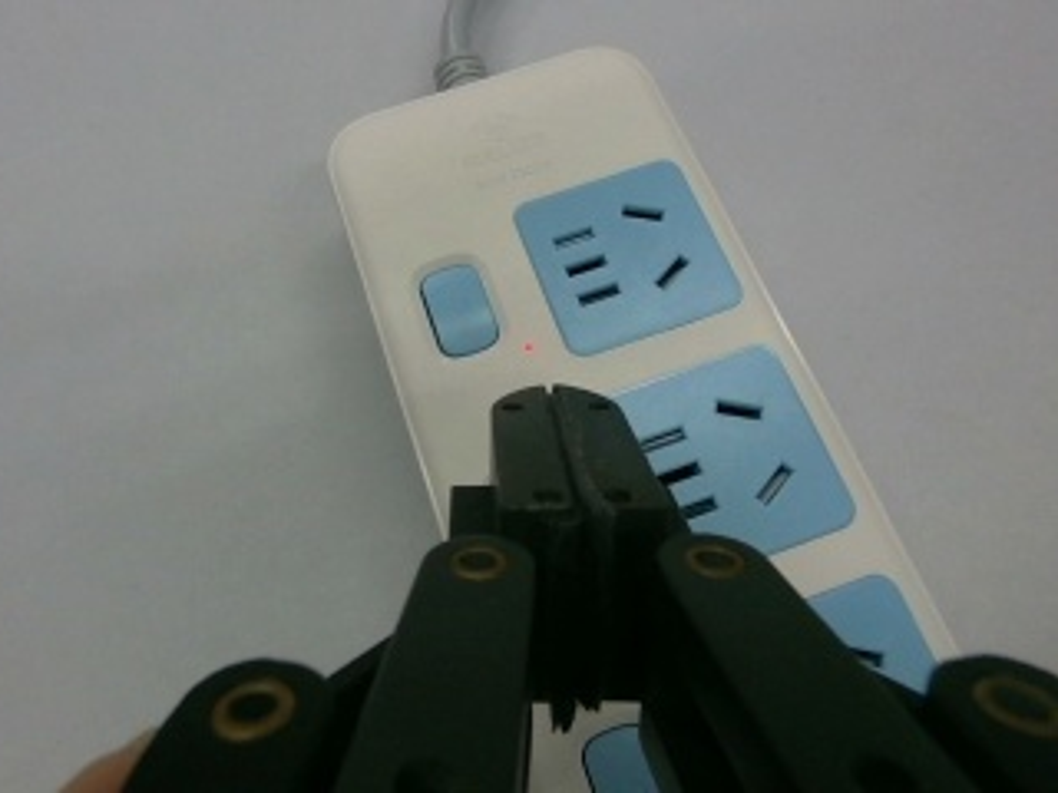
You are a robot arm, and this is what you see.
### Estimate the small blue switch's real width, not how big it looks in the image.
0.011 meters

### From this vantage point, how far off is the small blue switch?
0.134 meters

